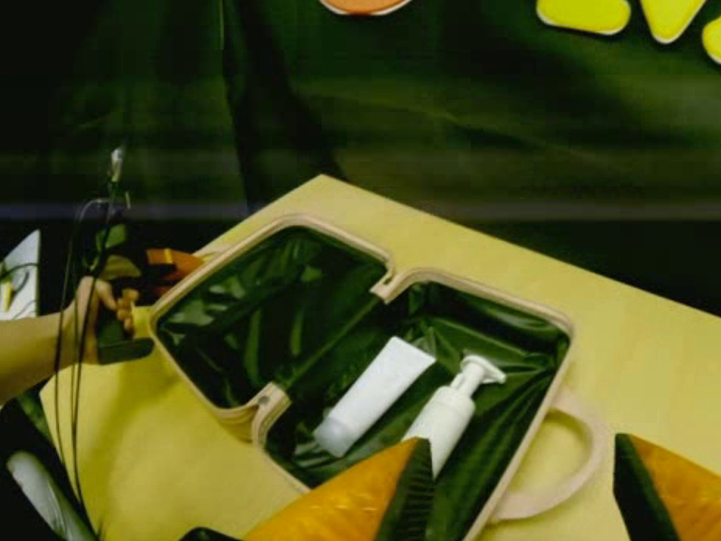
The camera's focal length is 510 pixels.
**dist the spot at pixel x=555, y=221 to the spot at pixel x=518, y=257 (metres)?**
Best guess: 0.085 metres.

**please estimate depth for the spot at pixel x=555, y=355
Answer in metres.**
Depth: 0.489 metres.

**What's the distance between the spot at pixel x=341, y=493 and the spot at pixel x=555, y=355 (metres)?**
Close to 0.427 metres.

